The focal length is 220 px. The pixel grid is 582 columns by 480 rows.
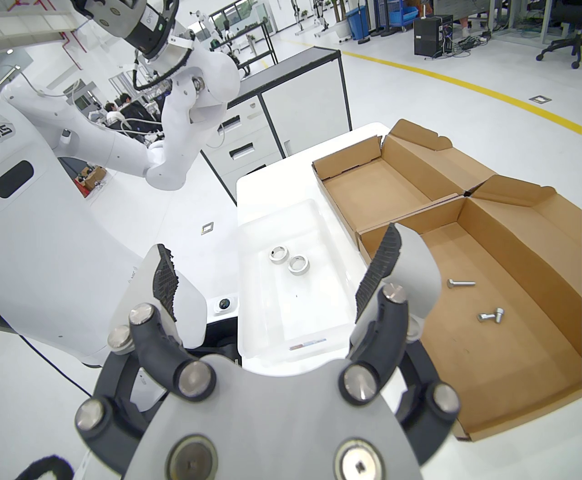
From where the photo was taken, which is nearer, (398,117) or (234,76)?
(234,76)

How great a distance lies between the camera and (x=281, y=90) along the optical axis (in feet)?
3.022

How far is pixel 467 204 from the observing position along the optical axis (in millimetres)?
394

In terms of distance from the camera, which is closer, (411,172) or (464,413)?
(464,413)

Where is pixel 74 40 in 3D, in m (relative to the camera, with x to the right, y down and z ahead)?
(-4.854, -4.504, 4.606)

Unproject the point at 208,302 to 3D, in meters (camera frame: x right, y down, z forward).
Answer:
(-0.313, 0.309, 0.940)

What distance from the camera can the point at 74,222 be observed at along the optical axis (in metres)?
0.339

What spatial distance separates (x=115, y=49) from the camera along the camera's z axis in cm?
486.8

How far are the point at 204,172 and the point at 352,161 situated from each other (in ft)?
8.768

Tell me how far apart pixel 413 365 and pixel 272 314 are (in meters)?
0.405

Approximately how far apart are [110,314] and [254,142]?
93.8cm

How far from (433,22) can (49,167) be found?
13.711 ft

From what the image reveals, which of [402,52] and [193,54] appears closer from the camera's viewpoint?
[193,54]

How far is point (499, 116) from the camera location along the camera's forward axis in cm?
160.0

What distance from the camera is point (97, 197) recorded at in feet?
13.720

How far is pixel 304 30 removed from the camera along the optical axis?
15.762 feet

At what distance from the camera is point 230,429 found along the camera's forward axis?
0.160 ft

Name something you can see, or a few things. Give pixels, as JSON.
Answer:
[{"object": "clear tray", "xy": [318, 327]}]
